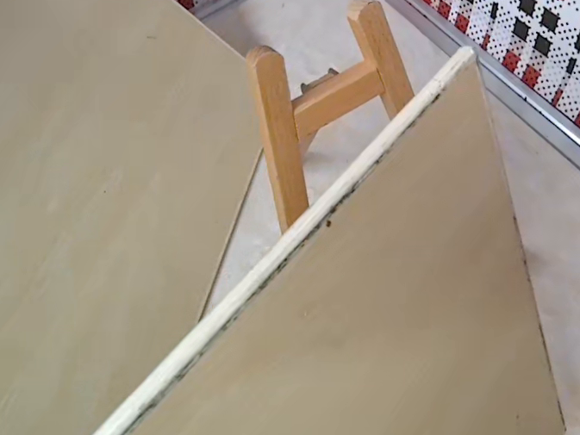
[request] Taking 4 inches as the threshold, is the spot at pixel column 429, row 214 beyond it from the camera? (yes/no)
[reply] Yes
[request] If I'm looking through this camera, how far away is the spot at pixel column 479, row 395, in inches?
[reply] I'd estimate 11.5 inches.
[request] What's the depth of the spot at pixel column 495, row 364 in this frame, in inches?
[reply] Around 11.6 inches.
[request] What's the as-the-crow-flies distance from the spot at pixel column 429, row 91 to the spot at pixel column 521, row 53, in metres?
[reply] Around 0.490 metres, point to point.
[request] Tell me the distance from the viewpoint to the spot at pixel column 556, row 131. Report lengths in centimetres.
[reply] It's 59.9 centimetres away.
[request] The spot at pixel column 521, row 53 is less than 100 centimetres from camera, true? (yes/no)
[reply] Yes
